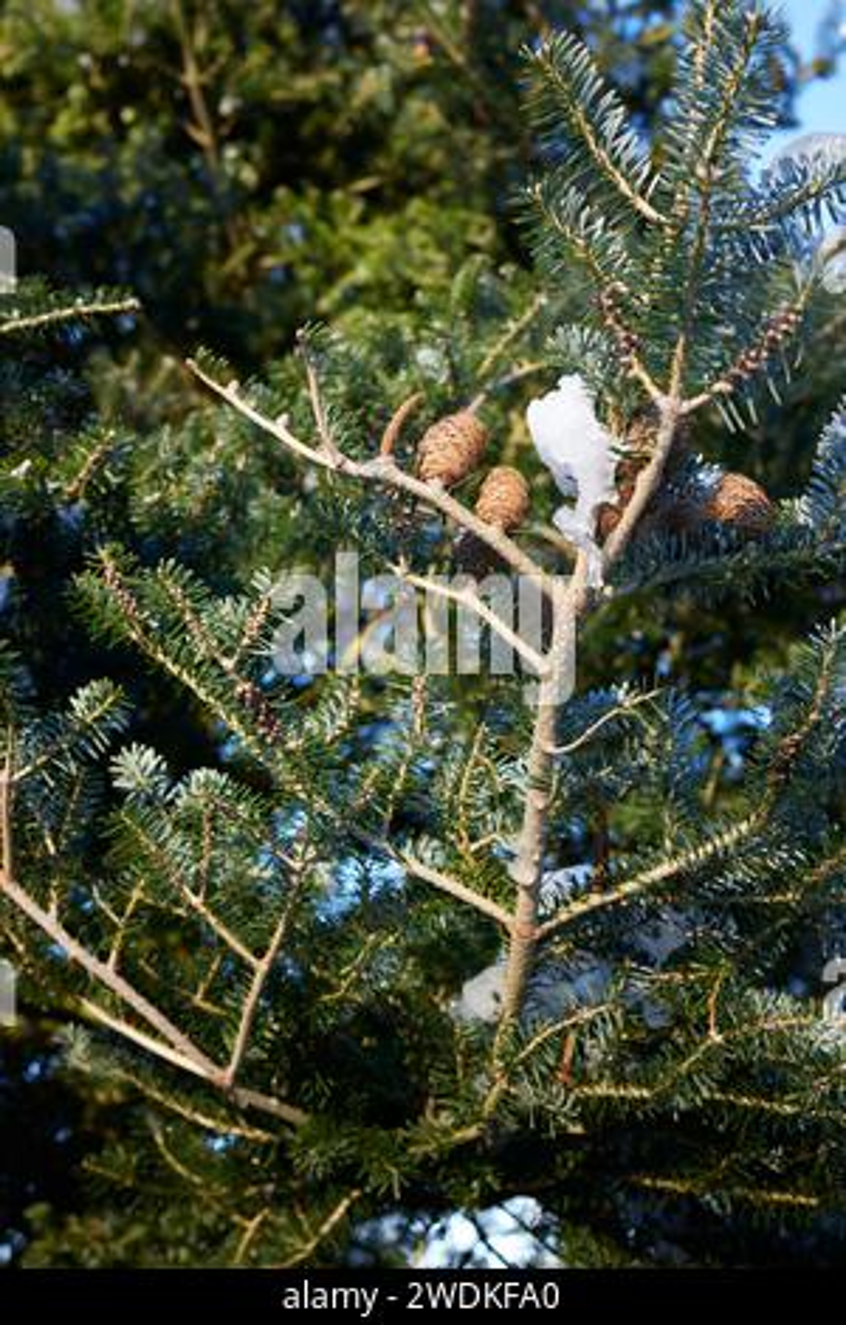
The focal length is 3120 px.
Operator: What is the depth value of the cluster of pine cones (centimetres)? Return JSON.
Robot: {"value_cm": 161}
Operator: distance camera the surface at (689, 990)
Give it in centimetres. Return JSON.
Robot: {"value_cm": 165}
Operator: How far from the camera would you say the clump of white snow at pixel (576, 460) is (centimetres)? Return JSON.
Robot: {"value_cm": 157}
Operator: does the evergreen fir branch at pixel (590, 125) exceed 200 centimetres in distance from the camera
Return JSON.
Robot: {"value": false}
